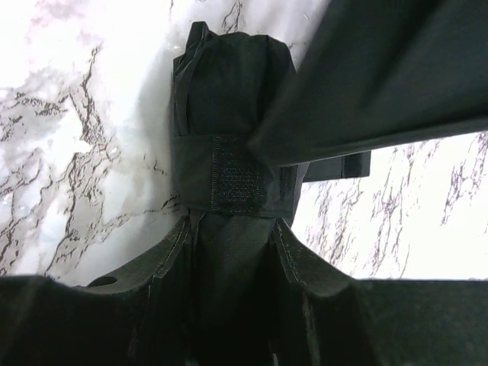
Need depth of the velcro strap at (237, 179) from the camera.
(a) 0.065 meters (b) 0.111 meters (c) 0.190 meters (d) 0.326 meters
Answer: b
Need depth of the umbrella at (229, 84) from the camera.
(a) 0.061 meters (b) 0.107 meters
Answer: b
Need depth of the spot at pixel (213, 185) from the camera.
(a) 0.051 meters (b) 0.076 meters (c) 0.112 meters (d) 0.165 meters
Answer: c
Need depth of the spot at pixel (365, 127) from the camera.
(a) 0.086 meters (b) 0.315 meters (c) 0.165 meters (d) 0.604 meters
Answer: a
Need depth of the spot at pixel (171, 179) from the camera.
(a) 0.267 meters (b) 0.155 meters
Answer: b
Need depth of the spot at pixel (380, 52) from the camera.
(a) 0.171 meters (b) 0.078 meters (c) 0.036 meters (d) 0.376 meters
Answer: b
